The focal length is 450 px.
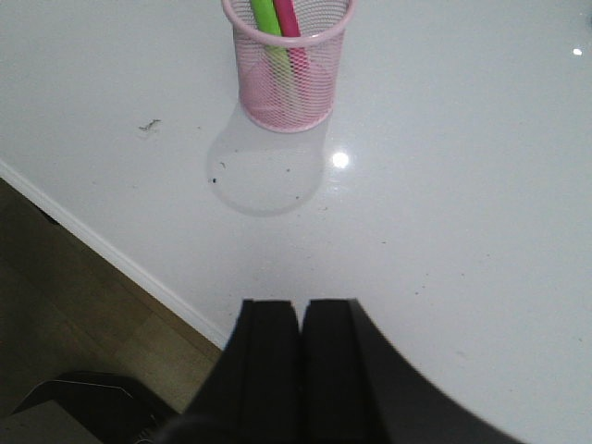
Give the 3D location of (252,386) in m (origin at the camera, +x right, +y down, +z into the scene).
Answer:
(-0.007, 0.031, 0.082)

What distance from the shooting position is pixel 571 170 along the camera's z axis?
1.191 feet

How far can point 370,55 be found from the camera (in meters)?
0.412

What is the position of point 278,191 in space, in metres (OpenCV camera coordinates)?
(-0.011, -0.016, 0.348)

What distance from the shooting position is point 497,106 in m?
0.390

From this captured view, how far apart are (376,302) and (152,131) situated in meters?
0.219

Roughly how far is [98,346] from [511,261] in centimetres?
96.4

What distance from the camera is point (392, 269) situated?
0.322m

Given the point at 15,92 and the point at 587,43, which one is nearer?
the point at 15,92

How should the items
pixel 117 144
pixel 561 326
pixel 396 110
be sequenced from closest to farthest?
pixel 561 326
pixel 117 144
pixel 396 110

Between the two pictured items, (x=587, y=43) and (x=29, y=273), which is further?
(x=29, y=273)

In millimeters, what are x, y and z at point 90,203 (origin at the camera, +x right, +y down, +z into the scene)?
(-150, -6, 338)

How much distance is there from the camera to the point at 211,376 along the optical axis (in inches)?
3.34

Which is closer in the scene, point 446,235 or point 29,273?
point 446,235

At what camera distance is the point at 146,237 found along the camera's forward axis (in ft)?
1.074

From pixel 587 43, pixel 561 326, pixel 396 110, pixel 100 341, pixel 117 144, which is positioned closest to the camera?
pixel 561 326

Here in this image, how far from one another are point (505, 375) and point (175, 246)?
0.771ft

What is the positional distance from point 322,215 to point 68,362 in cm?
91.7

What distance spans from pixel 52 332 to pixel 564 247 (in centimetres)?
106.2

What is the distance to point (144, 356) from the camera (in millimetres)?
1028

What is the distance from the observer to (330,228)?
1.099 feet

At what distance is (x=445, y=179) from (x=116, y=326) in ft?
3.024

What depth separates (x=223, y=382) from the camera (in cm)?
8.3
